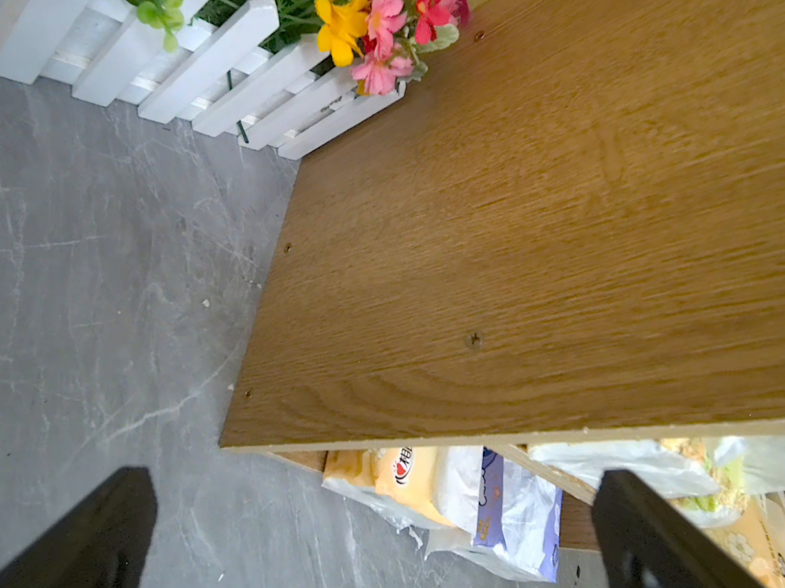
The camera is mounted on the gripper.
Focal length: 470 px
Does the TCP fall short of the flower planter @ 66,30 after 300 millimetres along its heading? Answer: nope
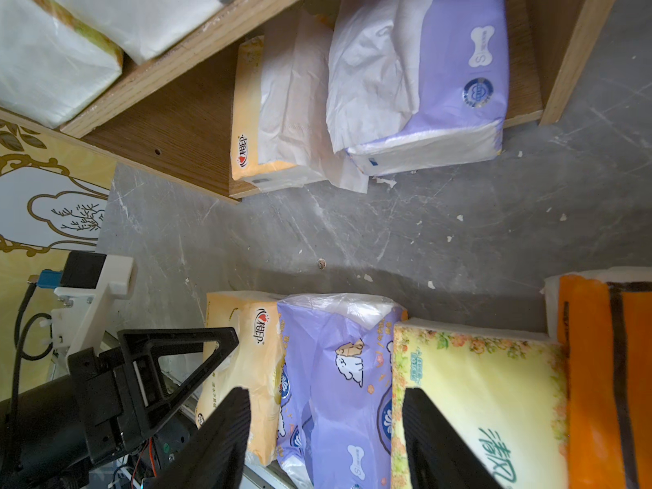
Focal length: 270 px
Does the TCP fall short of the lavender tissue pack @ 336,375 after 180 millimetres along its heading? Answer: nope
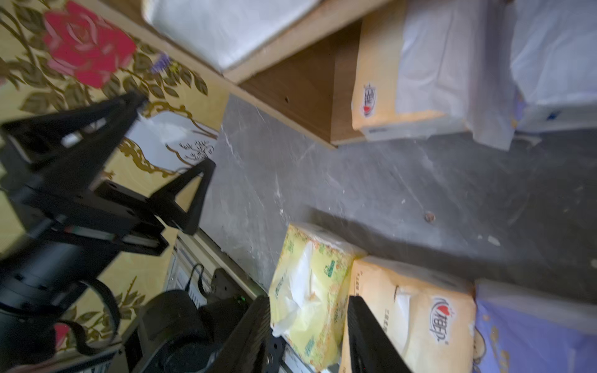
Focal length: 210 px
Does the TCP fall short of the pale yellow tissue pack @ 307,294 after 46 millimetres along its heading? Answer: yep
